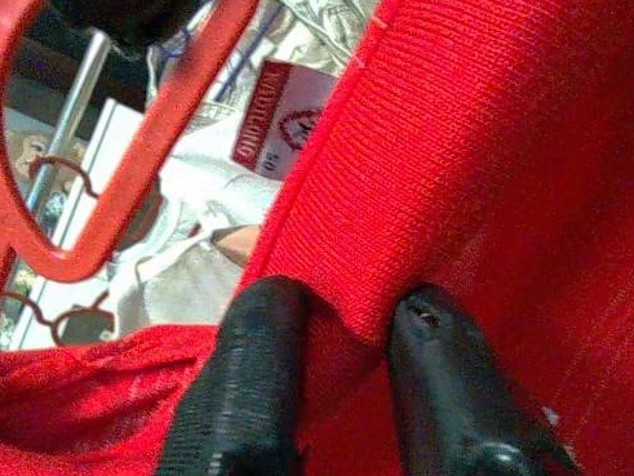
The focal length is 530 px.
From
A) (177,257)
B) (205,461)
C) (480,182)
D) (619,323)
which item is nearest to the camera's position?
(205,461)

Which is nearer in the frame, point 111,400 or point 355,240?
point 355,240

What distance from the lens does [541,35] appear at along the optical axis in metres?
0.07

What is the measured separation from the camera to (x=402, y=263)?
8.2 cm

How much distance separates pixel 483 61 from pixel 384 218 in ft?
0.09

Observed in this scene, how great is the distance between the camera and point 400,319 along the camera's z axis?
0.08 meters

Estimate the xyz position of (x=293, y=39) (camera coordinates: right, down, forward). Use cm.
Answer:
(-3.0, -25.1, 67.6)

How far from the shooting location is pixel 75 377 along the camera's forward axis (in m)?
0.14

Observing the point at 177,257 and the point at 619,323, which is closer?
the point at 619,323

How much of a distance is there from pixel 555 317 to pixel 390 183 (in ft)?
0.21

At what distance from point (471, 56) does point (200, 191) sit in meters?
0.52

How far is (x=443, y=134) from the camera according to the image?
7.8cm

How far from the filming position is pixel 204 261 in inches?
20.15

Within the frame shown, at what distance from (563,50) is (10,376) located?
0.14 m

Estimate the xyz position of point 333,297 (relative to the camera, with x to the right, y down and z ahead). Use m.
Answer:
(0.003, 0.010, 0.088)

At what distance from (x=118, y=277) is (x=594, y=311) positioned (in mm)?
468

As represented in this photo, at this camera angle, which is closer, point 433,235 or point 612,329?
point 433,235

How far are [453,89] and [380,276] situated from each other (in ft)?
0.10

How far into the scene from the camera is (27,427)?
0.14 m

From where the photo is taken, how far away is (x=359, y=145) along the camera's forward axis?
8.6 cm

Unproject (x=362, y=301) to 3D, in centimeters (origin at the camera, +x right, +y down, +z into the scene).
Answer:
(0.7, 1.0, 8.5)

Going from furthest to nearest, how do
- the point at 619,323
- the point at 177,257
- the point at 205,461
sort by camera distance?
the point at 177,257
the point at 619,323
the point at 205,461

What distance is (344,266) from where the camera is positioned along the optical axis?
87 millimetres
